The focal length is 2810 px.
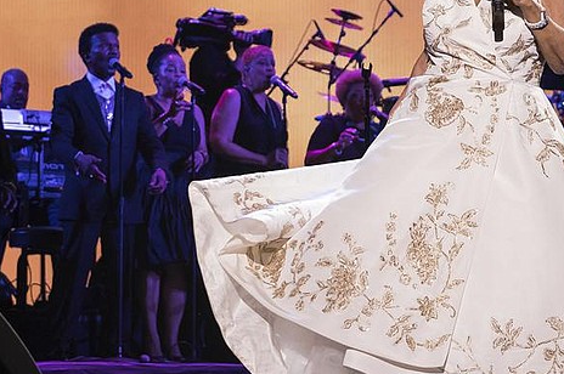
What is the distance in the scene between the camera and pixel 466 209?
21.9 feet

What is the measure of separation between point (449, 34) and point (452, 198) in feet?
1.73

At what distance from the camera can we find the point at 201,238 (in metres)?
7.15

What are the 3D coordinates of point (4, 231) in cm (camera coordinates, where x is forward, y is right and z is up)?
(1353, -134, -21)

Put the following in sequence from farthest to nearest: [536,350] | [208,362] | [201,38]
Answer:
[201,38], [208,362], [536,350]

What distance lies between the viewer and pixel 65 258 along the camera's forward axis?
1216cm

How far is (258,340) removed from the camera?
694cm

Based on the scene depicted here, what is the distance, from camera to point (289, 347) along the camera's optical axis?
22.8ft

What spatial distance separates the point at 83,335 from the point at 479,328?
676 cm

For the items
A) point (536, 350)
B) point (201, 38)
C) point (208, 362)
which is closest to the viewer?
point (536, 350)

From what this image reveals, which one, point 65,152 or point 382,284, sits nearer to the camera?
point 382,284

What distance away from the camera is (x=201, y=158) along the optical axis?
12.5 meters

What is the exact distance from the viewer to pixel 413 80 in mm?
7126

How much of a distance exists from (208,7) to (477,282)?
29.6 feet

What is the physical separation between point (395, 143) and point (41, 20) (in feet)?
29.1

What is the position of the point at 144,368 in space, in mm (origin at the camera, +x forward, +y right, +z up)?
(10571, -519, -683)

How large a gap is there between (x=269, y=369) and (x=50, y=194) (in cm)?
775

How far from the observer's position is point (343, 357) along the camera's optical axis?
269 inches

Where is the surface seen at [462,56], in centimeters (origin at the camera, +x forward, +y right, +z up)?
(702, 45, 33)

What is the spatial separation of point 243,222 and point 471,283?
745 millimetres

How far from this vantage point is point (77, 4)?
15.6 m

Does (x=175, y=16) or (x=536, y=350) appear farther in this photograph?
(x=175, y=16)

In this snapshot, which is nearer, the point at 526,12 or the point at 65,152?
the point at 526,12
